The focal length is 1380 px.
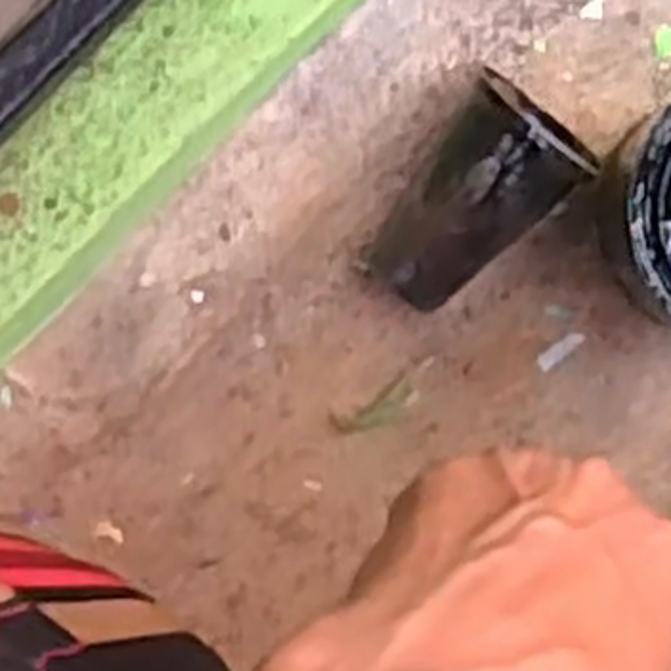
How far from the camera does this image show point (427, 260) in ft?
1.792

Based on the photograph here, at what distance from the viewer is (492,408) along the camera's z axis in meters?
0.578

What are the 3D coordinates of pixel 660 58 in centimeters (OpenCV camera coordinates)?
(13.6, -11.6, 56.1)

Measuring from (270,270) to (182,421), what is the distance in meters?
0.074

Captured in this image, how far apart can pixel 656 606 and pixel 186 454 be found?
328mm

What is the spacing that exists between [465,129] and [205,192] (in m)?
0.117

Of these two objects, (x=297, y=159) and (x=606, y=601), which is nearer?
(x=606, y=601)

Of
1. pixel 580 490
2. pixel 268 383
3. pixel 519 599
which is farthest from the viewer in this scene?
pixel 268 383

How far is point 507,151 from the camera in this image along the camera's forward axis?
0.517 meters

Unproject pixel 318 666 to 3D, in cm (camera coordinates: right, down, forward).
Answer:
(-0.3, 5.8, 25.2)

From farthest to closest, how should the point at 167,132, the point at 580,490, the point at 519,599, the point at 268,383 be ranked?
the point at 268,383
the point at 167,132
the point at 580,490
the point at 519,599

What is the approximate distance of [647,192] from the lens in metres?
0.450

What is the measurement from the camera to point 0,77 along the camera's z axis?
45.1cm

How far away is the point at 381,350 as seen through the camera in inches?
22.92

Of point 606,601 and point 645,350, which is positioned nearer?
point 606,601

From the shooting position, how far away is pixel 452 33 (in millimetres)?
561

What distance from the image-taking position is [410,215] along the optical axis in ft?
1.771

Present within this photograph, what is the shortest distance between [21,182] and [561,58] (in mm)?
223

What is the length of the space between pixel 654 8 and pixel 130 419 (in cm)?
27.9

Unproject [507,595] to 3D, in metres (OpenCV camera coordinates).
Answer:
(0.034, 0.050, 0.271)

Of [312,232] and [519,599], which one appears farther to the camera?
[312,232]

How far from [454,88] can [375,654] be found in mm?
353

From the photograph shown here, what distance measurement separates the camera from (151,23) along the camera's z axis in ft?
1.728
